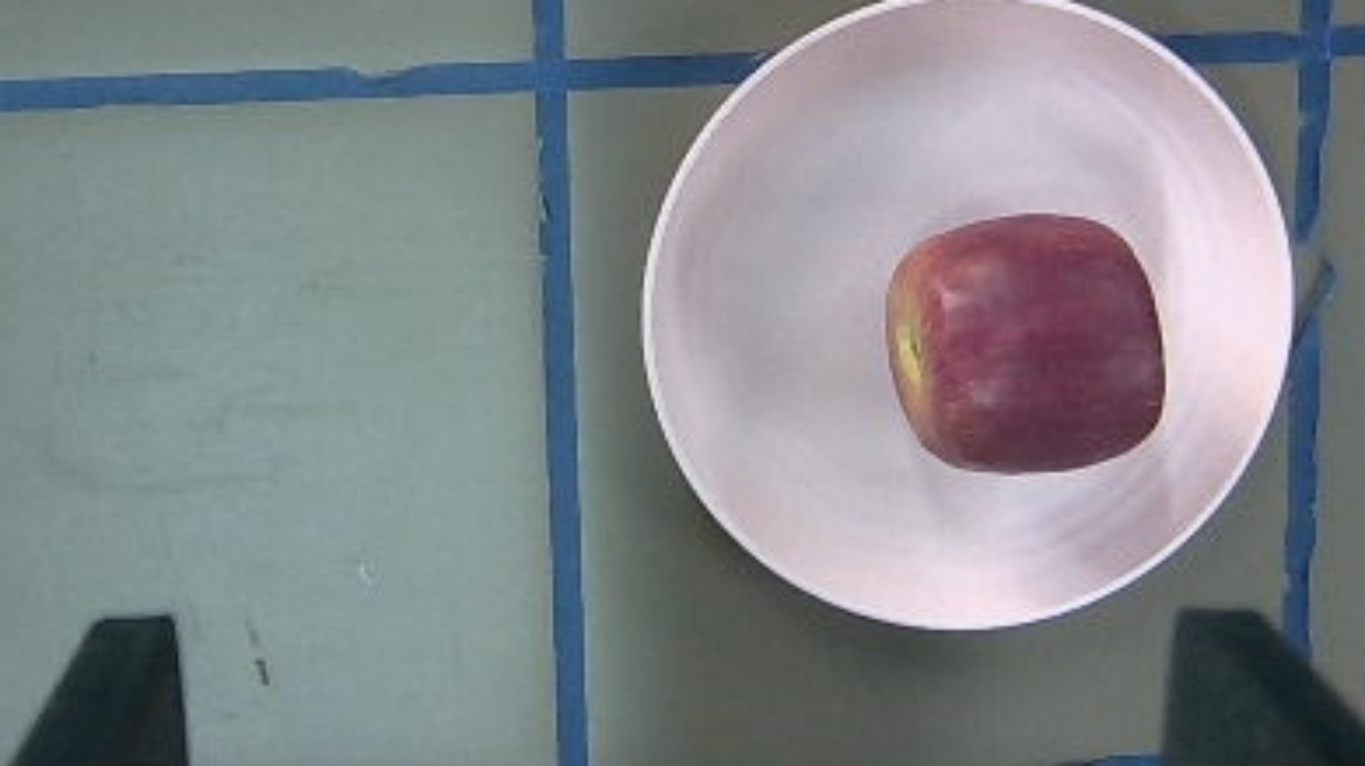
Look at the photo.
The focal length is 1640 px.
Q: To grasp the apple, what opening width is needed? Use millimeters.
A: 73mm
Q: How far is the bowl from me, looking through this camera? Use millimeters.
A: 506mm
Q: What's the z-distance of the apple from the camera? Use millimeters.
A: 442mm
